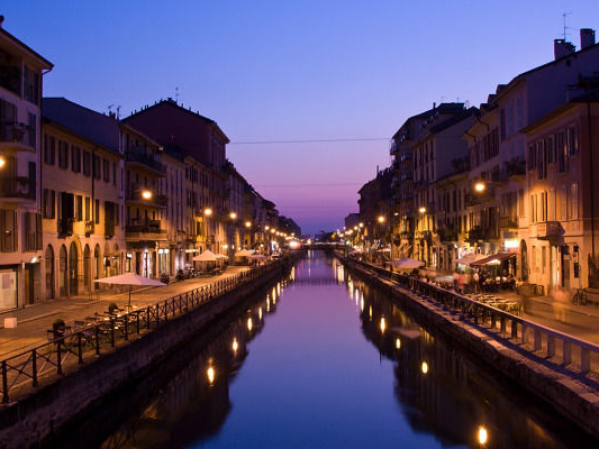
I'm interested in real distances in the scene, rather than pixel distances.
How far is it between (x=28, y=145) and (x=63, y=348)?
54.8 feet

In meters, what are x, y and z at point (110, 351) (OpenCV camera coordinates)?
(-5.06, 3.42, 18.12)

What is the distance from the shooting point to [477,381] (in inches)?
823

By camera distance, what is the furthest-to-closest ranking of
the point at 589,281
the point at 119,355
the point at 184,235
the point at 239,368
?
the point at 184,235 → the point at 589,281 → the point at 239,368 → the point at 119,355

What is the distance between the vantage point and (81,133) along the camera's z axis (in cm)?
4311

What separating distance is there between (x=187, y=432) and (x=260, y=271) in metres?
50.0

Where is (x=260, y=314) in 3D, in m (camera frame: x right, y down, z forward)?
(-2.58, 5.95, 44.32)

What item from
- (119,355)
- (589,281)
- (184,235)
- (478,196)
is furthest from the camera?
(184,235)

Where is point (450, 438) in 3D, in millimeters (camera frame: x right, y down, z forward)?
(3588, 5101, 15997)

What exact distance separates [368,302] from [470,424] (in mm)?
34626

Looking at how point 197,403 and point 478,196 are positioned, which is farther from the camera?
point 478,196

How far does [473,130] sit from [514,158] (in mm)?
13365

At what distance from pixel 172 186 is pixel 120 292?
21.0 meters

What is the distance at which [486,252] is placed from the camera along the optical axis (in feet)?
167

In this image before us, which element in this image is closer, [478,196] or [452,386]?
[452,386]

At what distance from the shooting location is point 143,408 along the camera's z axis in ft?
60.6

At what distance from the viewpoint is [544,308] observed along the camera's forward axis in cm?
2924

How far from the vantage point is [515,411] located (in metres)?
16.9

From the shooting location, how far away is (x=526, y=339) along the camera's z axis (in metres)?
20.3

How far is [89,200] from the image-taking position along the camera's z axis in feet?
132

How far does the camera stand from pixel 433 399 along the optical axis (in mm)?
19961

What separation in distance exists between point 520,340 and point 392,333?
13590mm
